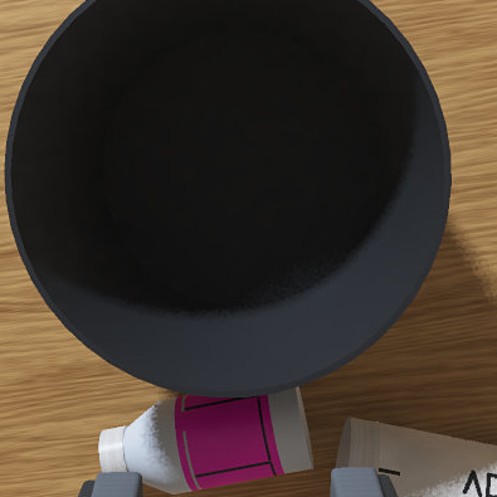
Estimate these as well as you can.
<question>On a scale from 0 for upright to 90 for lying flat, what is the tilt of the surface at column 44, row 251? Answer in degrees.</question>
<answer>8 degrees</answer>
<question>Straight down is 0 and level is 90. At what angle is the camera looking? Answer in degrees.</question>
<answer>8 degrees</answer>
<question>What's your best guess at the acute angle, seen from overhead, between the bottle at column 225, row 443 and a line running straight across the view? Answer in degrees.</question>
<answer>12 degrees</answer>
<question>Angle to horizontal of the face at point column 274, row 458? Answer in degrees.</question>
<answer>22 degrees</answer>
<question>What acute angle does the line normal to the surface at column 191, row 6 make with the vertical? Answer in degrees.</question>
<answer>79 degrees</answer>
